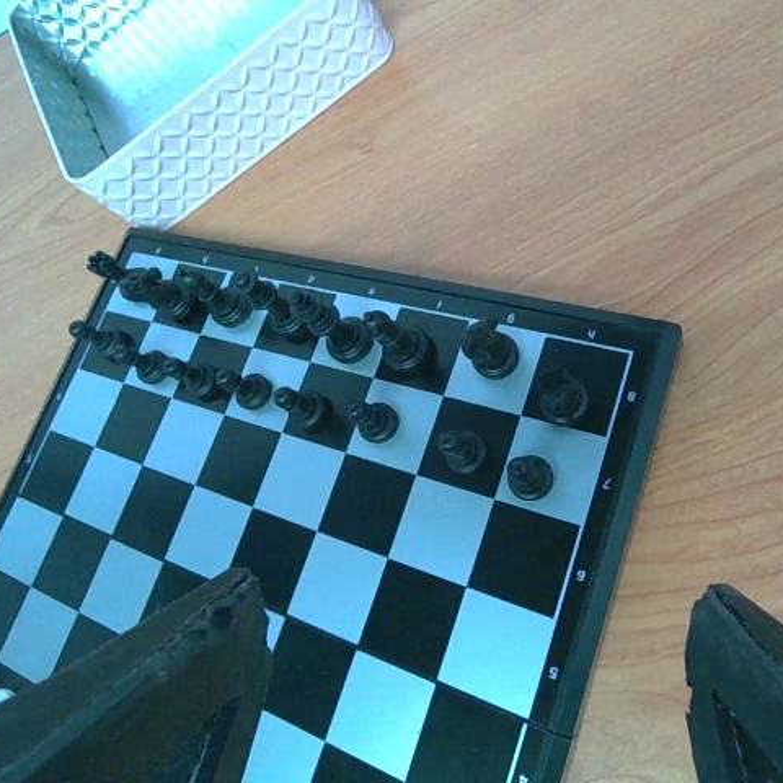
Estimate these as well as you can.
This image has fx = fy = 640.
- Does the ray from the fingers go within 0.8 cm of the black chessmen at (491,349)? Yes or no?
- no
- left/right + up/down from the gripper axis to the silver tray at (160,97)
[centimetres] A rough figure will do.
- Move 19 cm to the left and 5 cm up to align with the silver tray.
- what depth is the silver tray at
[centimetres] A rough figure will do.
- 38 cm.
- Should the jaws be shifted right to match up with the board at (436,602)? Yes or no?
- no
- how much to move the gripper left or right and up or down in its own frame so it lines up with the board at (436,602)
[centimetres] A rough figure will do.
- The in-plane displacement from the gripper axis to the board at (436,602) amounts to 2 cm to the left and 9 cm down.
